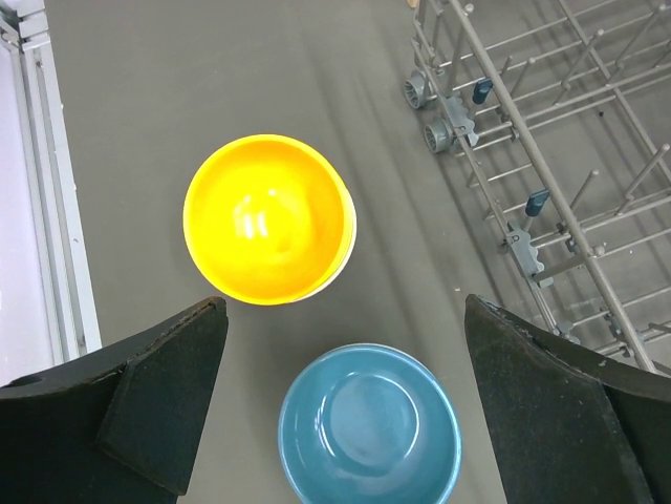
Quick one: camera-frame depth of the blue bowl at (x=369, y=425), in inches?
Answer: Around 11.6 inches
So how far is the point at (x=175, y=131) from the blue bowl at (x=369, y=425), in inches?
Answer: Around 12.8 inches
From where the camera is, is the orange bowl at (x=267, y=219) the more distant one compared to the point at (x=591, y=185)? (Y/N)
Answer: N
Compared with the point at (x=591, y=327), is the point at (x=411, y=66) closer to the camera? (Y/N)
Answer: N
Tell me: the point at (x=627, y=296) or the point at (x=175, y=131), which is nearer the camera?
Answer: The point at (x=627, y=296)
